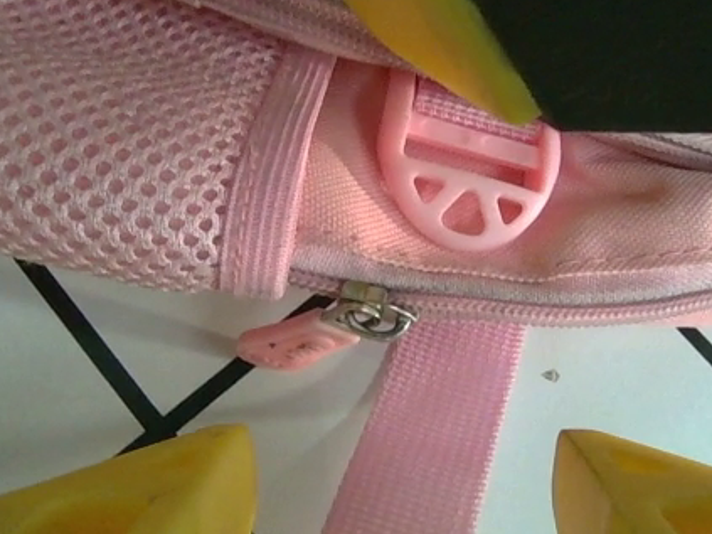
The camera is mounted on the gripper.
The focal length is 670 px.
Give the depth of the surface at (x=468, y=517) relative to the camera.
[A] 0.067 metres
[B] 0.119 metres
B
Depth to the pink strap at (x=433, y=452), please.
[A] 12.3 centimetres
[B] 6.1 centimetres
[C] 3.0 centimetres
A
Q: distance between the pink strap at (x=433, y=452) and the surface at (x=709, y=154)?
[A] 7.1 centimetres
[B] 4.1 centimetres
A
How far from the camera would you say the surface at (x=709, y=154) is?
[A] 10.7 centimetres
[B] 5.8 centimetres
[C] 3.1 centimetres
A
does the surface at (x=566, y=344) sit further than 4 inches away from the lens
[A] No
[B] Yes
B
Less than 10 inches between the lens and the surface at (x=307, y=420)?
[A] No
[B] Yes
B
